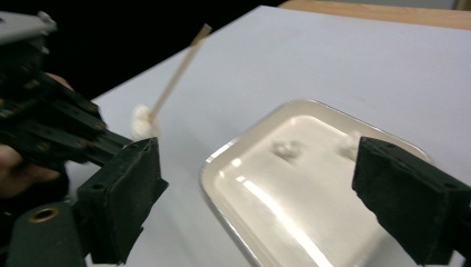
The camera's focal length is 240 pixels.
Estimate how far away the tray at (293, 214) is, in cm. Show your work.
Physical size ~ 15.1 cm
Opposite edges: (230, 142), (386, 235)
Size in the image = sqrt((386 - 230)**2 + (235 - 142)**2) = 182 px
Depth = focal length * physical size / size in the image = 240 * 15.1 / 182 = 19.9 cm
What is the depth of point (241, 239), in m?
0.181
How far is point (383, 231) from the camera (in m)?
0.163
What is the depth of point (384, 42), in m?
0.329
